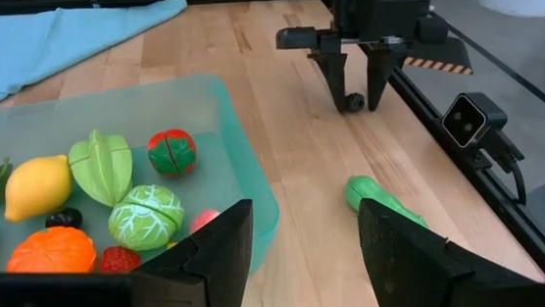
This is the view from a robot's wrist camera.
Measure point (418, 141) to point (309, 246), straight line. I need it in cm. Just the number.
18.6
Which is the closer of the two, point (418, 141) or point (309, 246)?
point (309, 246)
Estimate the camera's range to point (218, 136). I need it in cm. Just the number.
34.6
